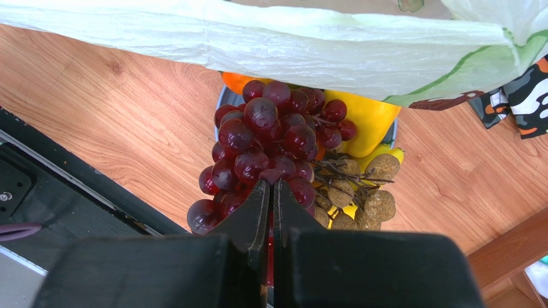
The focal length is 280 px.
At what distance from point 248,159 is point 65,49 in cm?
28.0

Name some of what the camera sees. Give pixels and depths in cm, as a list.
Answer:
- yellow fruit (360, 115): 25.1 cm

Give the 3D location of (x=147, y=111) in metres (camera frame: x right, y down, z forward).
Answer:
(-0.140, -0.048, 0.315)

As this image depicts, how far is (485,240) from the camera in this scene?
382 mm

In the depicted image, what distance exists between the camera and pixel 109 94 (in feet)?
1.01

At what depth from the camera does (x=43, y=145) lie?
0.32 m

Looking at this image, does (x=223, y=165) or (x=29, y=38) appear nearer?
(x=223, y=165)

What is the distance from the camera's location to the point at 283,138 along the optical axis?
0.550ft

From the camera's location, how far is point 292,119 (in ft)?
0.57

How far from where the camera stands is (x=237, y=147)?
15.3 cm

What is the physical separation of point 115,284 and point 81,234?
1.301 feet

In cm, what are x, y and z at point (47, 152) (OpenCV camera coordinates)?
(-26.7, 0.0, 32.7)

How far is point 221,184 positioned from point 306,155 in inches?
2.12

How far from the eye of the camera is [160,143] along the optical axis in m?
0.33

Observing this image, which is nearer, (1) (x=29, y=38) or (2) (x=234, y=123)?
(2) (x=234, y=123)

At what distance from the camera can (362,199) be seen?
22.3cm

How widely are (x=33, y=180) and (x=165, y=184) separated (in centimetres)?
15.2

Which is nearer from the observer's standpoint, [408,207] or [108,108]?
[108,108]
